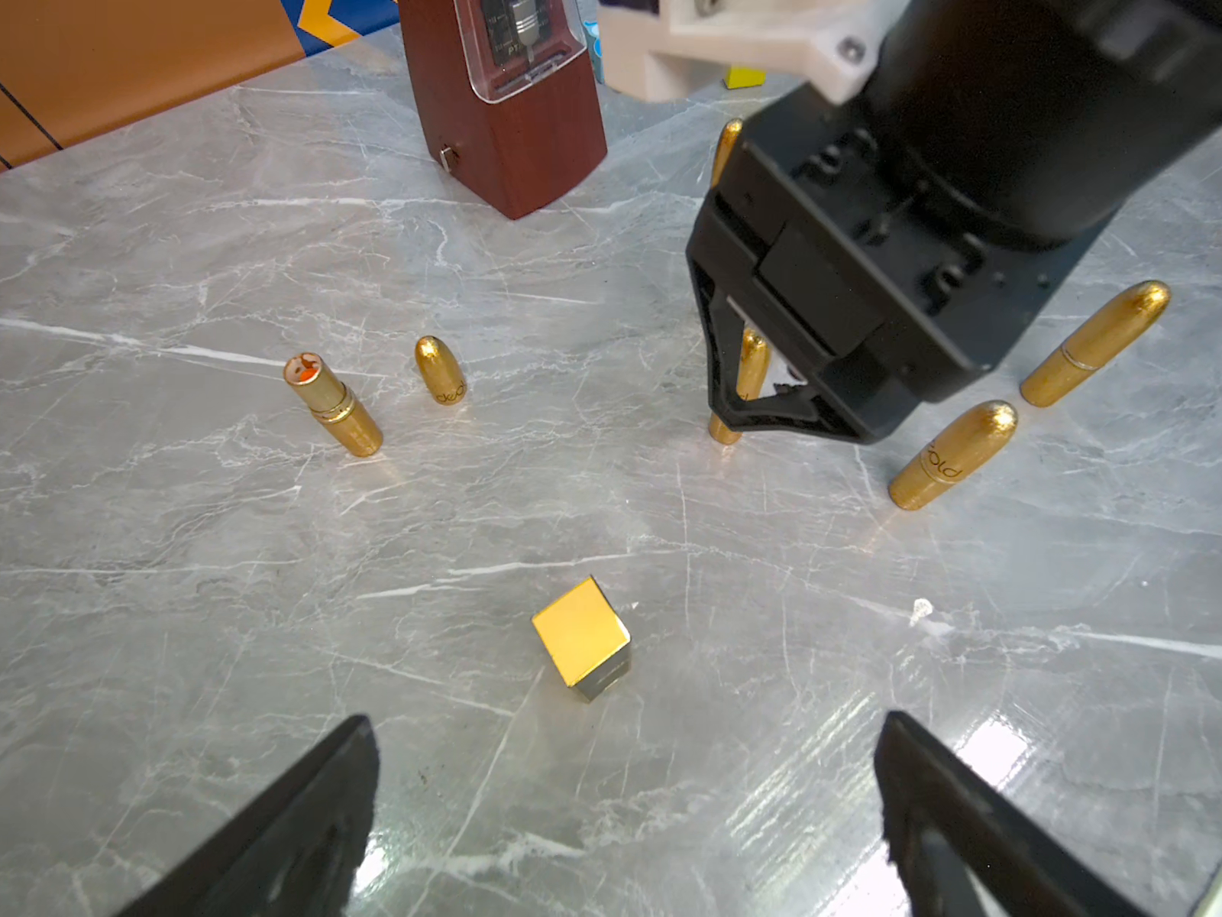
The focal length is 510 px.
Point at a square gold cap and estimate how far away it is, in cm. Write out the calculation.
Location: (581, 632)
Edge pixels: (554, 662), (619, 619)
Apparent size = sqrt((619 - 554)**2 + (662 - 619)**2) = 78 px
Physical size ~ 2.2 cm
Depth = focal length * physical size / apparent size = 510 * 2.2 / 78 = 14.4 cm
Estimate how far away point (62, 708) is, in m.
0.213
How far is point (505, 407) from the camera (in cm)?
27.7
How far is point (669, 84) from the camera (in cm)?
14.2
